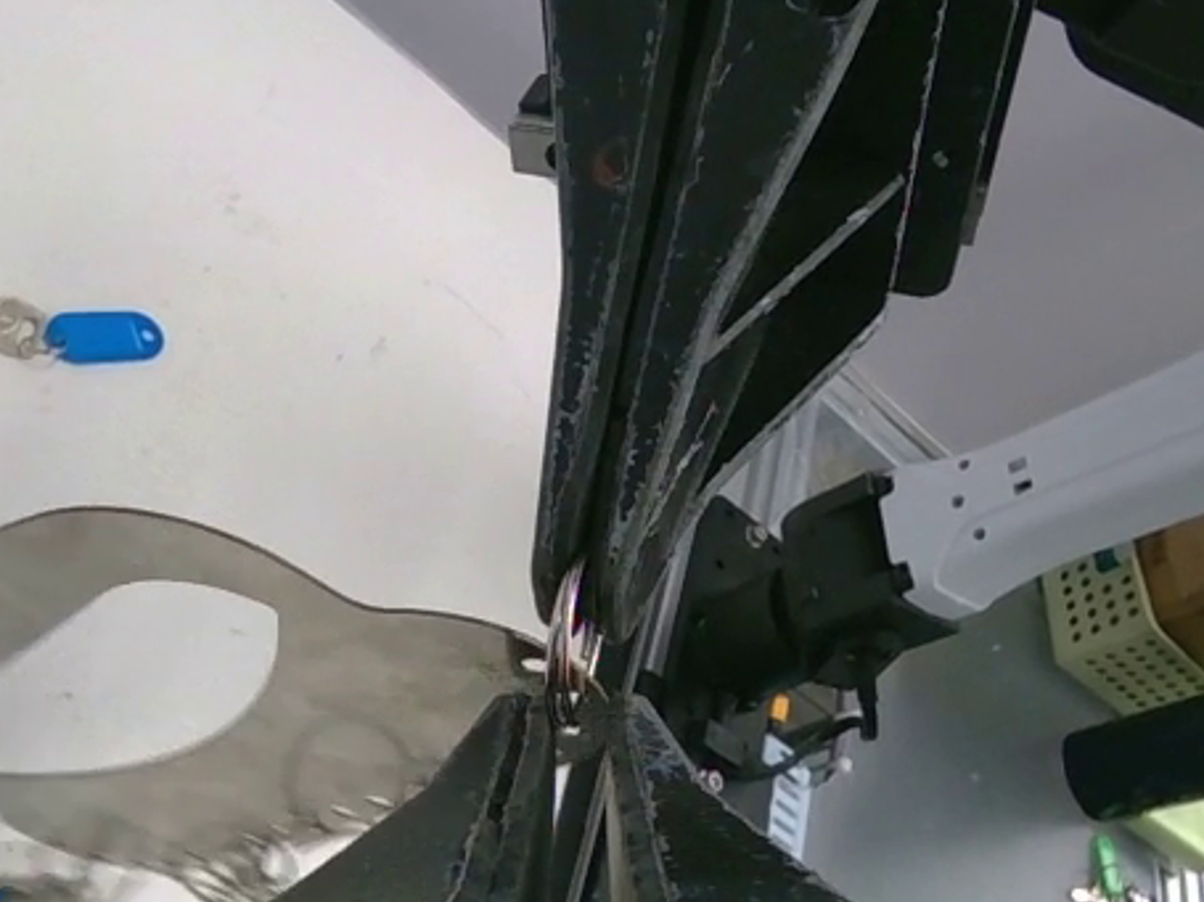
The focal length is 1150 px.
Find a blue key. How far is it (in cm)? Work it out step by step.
Position in the image: (86, 334)
Edge pixels: (46, 338), (162, 338)
Span in pixels = 162 - 46 = 116 px
Actual span: about 4.6 cm
Depth = focal length * actual span / span in pixels = 1150 * 4.6 / 116 = 45.6 cm
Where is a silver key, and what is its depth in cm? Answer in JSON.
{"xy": [9, 321], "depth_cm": 45.0}
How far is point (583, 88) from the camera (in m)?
0.14
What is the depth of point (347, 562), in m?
0.51
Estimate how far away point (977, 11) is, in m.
0.15
